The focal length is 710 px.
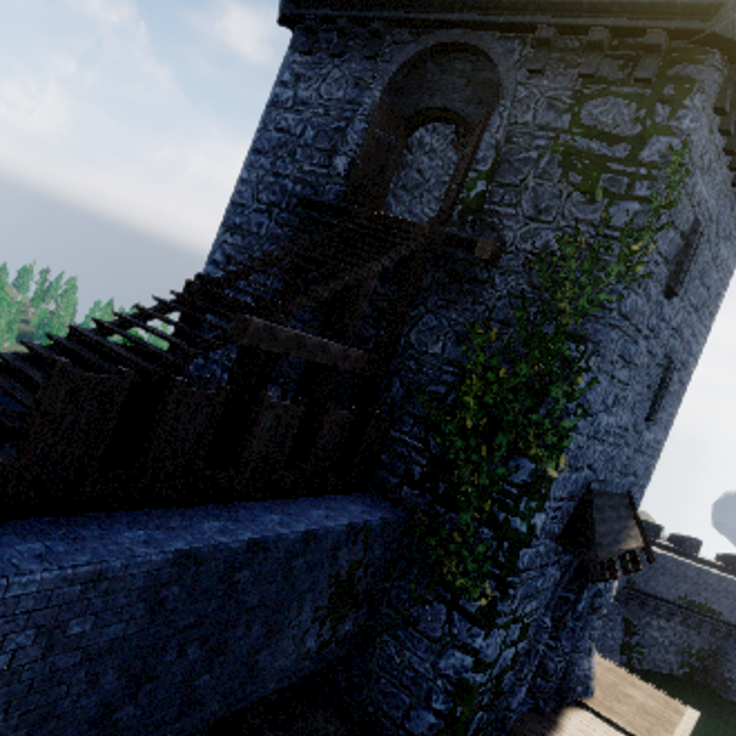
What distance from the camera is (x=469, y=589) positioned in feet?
45.8

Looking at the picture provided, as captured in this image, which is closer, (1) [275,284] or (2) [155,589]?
(2) [155,589]

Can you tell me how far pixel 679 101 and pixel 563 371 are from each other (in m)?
5.18

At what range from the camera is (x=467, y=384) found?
1428cm

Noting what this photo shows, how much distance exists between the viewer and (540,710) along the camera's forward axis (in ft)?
63.4

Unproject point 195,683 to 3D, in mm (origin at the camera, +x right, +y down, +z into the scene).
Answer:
(-2301, 4049, 9362)

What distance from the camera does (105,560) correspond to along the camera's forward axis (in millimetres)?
6894

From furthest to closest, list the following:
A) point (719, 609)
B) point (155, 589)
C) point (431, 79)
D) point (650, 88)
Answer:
point (719, 609), point (431, 79), point (650, 88), point (155, 589)

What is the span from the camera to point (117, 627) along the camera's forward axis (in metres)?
7.40

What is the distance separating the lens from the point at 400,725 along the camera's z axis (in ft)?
46.8

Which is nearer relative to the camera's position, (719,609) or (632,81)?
(632,81)

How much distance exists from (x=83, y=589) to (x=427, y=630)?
29.0 ft

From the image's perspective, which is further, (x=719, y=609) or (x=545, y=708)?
(x=719, y=609)

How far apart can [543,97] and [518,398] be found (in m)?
5.99

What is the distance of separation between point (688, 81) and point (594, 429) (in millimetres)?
6520

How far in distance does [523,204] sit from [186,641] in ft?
33.3

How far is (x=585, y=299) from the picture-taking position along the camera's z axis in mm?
13674

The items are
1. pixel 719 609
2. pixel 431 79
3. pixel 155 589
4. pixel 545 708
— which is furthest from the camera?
pixel 719 609

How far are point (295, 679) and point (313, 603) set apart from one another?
5.58ft

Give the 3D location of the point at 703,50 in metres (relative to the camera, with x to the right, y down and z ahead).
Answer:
(5.76, -5.67, 13.42)

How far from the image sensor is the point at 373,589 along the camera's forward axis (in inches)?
564

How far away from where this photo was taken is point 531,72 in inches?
579

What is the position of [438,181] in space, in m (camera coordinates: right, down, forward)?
(2.07, -6.01, 23.07)
